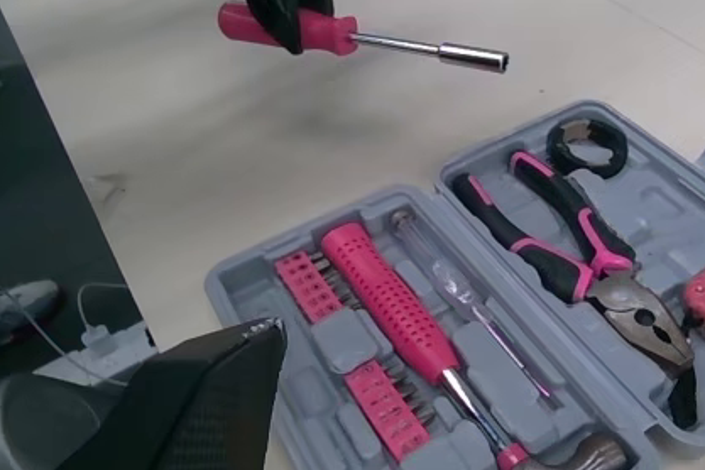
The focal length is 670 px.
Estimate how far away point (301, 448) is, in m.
0.268
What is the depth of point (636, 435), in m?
0.266
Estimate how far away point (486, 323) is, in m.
0.308
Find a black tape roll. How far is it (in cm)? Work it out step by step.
Location: (575, 131)
Edges: (547, 143), (628, 152)
Apparent size = √((628 − 547)² + (152 − 143)²) = 81 px
Real size ≈ 4.6 cm
Distance = focal length × real size ÷ apparent size = 670 × 4.6 ÷ 81 = 38.0 cm
